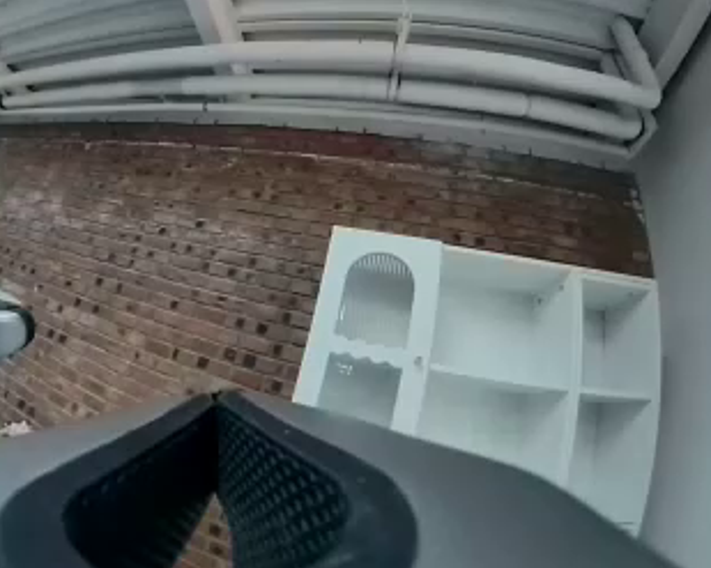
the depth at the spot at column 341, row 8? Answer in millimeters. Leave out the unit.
1244
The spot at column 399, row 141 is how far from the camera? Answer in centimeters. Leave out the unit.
149.1
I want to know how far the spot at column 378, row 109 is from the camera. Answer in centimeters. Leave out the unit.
135.2
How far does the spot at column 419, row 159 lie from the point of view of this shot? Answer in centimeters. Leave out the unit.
146.4
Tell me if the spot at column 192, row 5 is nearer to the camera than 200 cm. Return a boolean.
True
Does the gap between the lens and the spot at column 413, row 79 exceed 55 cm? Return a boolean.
True
